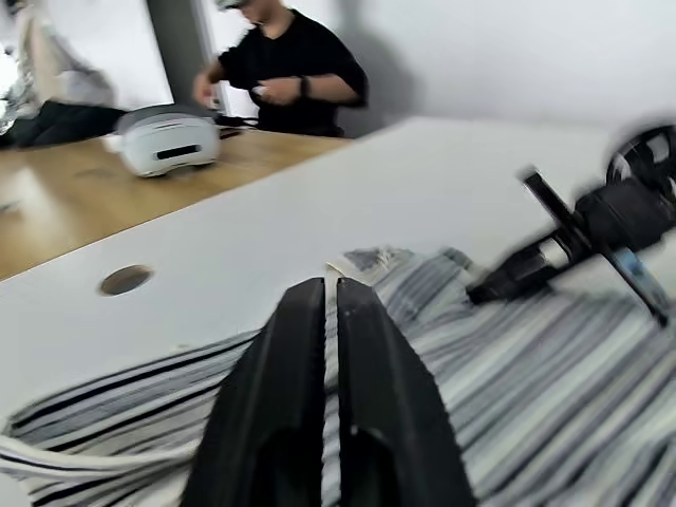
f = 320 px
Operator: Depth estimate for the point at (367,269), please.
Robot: 280 millimeters
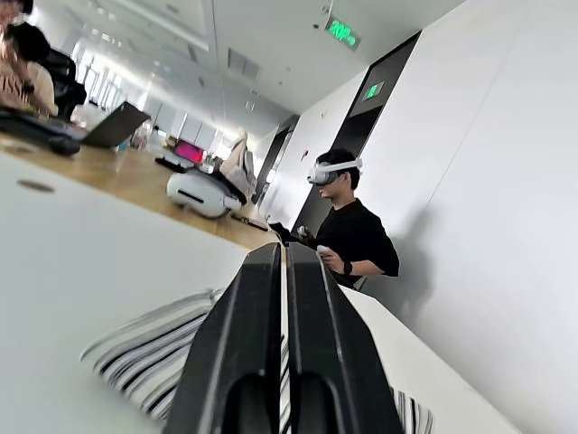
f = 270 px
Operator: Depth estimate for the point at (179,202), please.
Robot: 723 millimeters
